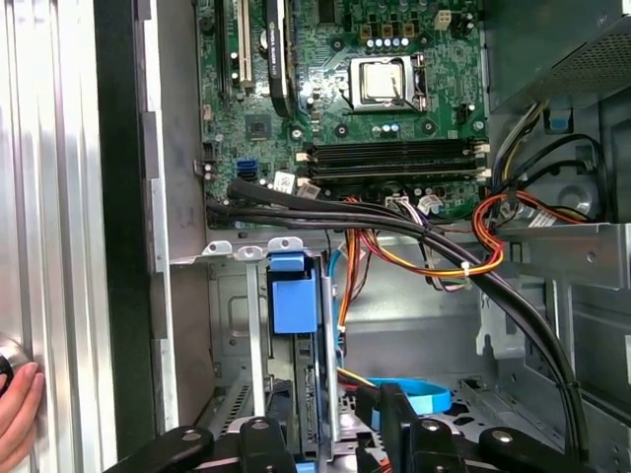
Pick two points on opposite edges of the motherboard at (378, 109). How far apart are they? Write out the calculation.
True size ≈ 24.4 cm
Edge pixels: (201, 109), (484, 109)
Size in the image = 484 − 201 = 283 px
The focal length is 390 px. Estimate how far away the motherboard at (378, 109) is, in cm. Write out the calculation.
Distance = focal length × true size ÷ size in the image = 390 × 24.4 ÷ 283 = 33.6 cm
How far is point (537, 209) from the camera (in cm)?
29.9
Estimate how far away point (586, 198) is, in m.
0.343
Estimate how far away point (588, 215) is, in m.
0.341
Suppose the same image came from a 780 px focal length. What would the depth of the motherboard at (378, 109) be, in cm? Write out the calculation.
Distance = focal length × true size ÷ size in the image = 780 × 24.4 ÷ 283 = 67.3 cm
